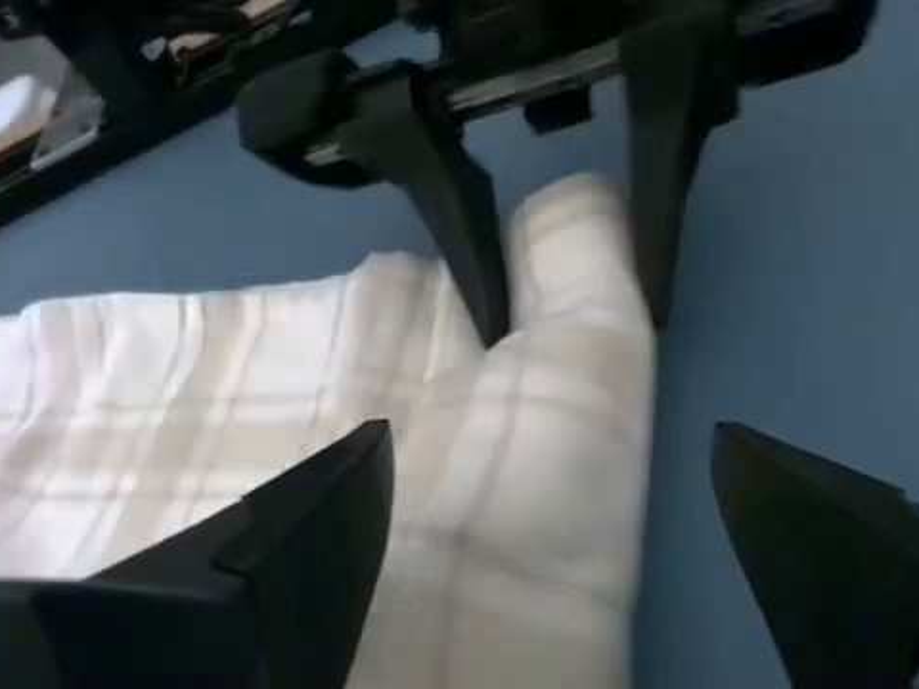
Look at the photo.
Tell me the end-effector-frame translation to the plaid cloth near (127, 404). It's 174 mm left, 57 mm down and 144 mm forward.
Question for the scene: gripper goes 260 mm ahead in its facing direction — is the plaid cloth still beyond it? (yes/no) no
